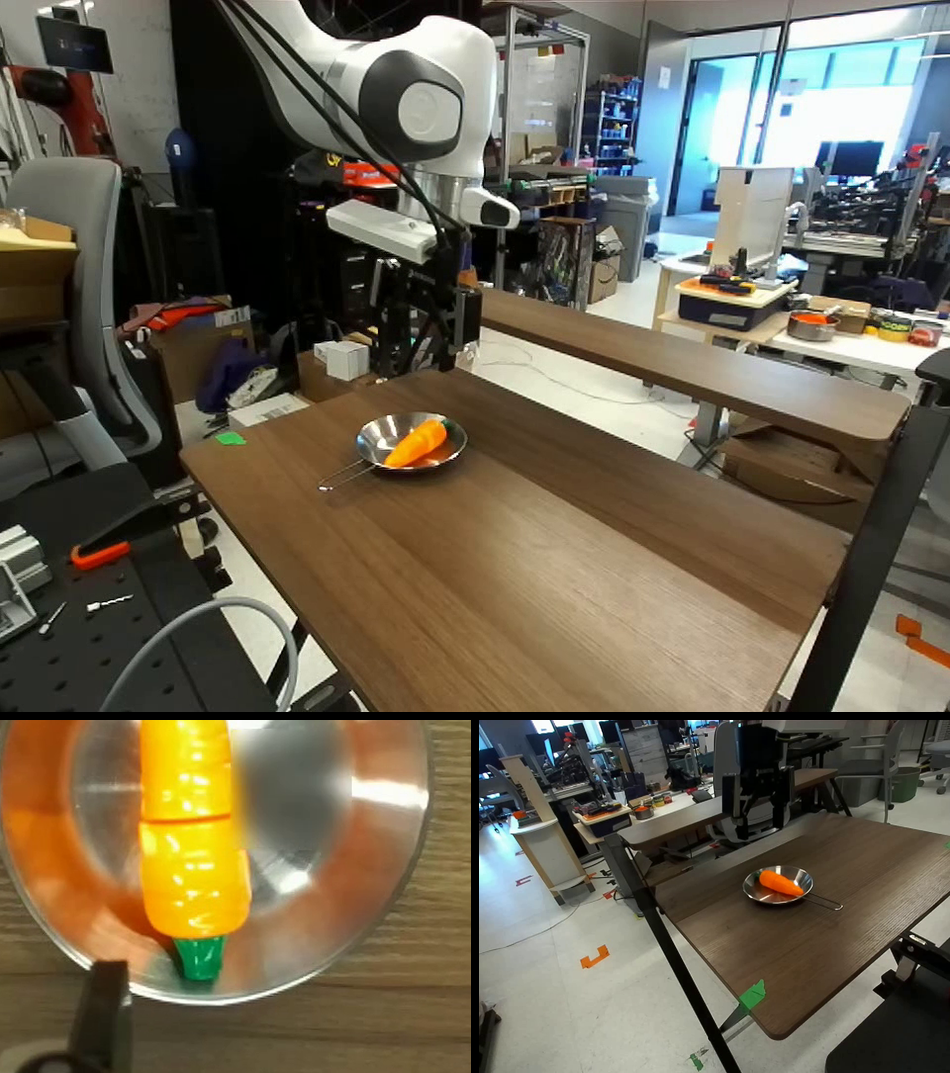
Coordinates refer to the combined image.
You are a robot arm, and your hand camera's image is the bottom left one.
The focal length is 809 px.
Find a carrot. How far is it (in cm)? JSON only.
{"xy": [187, 780], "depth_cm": 24.2}
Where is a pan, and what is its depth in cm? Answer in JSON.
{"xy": [300, 780], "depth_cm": 27.9}
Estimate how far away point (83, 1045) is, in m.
0.125
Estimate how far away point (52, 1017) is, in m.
0.294
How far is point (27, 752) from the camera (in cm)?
24.9
